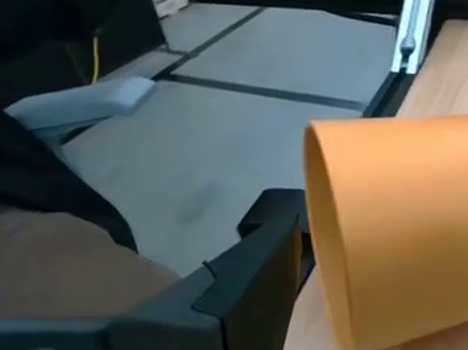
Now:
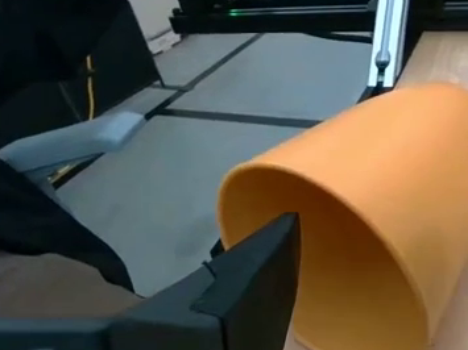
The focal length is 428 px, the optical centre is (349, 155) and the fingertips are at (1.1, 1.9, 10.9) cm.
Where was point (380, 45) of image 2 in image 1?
[406, 31]
